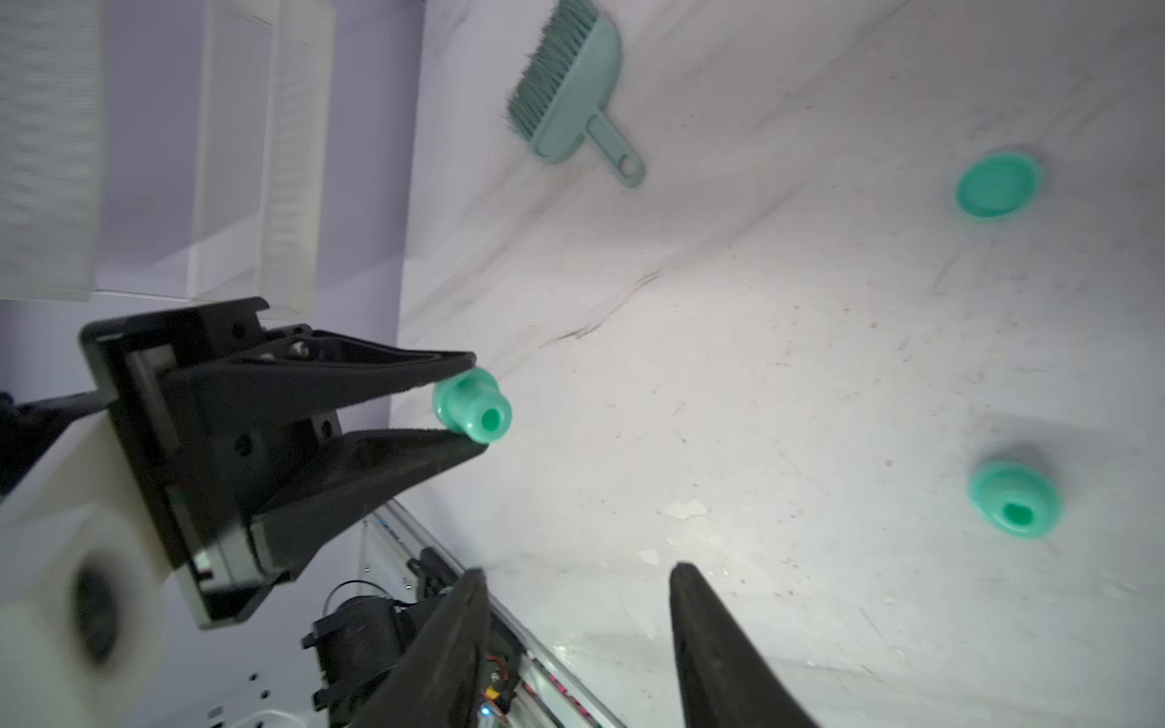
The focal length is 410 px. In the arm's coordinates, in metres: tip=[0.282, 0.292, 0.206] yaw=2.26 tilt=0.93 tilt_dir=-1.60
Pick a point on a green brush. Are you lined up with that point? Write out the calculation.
Green brush: at (560, 97)
Spot straight below the gripper: (819, 478)
Offset right in the picture ~ -0.189 m
Offset up in the picture ~ 0.293 m
Picture right, in the arm's axes = (cos(yaw), sin(yaw)) = (cos(2.26), sin(2.26)) = (-0.636, 0.772)
Picture up, in the arm's axes = (-sin(yaw), cos(yaw)) = (-0.772, -0.636)
Move = offset right * picture right + offset up * picture up = -0.189 * (-0.636, 0.772) + 0.293 * (-0.772, -0.636) = (-0.106, -0.332) m
Goal = tip + move = (0.282, 0.292) + (-0.106, -0.332) = (0.176, -0.040) m
Distance to move = sqrt((-0.106)**2 + (-0.332)**2) = 0.349 m
Lined up (within 0.02 m)? 0.349 >= 0.02, so no
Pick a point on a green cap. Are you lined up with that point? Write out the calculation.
Green cap: at (1013, 494)
Spot straight below the gripper: (819, 478)
Offset right in the picture ~ 0.074 m
Offset up in the picture ~ 0.008 m, ignoring height (the point only appears below the landing spot because of the viewpoint)
Picture right, in the arm's axes = (cos(yaw), sin(yaw)) = (cos(2.26), sin(2.26)) = (-0.636, 0.772)
Picture up, in the arm's axes = (-sin(yaw), cos(yaw)) = (-0.772, -0.636)
Move = offset right * picture right + offset up * picture up = 0.074 * (-0.636, 0.772) + 0.008 * (-0.772, -0.636) = (-0.053, 0.052) m
Goal = tip + move = (0.282, 0.292) + (-0.053, 0.052) = (0.229, 0.344) m
Distance to move = sqrt((-0.053)**2 + 0.052**2) = 0.074 m
Lined up (within 0.02 m)? 0.074 >= 0.02, so no
